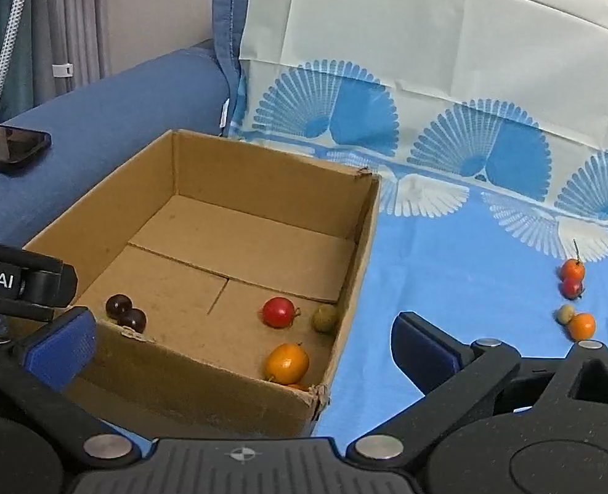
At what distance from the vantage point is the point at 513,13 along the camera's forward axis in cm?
65.6

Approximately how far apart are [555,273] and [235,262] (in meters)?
0.465

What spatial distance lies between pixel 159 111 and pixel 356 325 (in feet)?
1.334

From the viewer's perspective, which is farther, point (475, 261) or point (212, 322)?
point (475, 261)

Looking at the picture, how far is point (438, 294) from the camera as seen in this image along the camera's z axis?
1.870 feet

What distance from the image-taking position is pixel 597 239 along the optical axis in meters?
0.695

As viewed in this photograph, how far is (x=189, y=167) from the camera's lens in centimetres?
59.9

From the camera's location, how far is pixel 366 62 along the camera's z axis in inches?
29.63

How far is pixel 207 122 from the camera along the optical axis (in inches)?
29.12

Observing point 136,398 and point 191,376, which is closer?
point 191,376

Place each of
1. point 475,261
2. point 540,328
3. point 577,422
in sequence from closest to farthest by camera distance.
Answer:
point 577,422, point 540,328, point 475,261

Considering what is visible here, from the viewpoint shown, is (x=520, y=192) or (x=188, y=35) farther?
(x=188, y=35)

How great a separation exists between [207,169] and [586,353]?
0.556m

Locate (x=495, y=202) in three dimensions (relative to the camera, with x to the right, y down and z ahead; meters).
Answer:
(0.337, -0.071, 0.757)

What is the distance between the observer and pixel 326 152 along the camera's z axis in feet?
2.711

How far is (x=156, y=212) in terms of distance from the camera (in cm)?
58.4

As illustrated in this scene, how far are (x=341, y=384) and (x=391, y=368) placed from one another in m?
0.060

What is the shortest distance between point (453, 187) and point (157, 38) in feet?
2.630

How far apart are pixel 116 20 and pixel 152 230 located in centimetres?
80.7

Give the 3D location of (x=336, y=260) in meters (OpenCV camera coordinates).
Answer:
(0.040, 0.016, 0.562)

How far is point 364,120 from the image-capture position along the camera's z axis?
792 mm

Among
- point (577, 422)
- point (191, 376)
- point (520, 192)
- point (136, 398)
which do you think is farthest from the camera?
point (520, 192)

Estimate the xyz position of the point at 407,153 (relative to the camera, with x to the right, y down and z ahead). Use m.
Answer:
(0.186, -0.163, 0.796)
